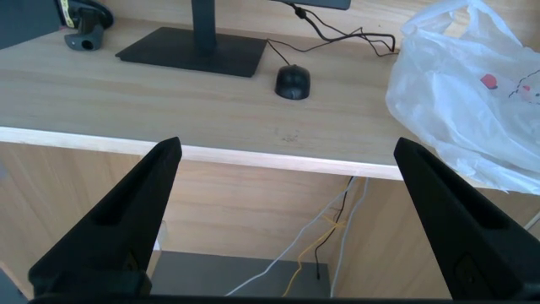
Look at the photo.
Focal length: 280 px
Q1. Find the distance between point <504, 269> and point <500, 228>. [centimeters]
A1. 1.7 centimetres

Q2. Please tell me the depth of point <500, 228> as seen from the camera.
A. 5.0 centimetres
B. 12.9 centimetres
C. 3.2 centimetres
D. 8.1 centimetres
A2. D. 8.1 centimetres

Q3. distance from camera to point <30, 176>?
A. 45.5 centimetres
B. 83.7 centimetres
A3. A. 45.5 centimetres

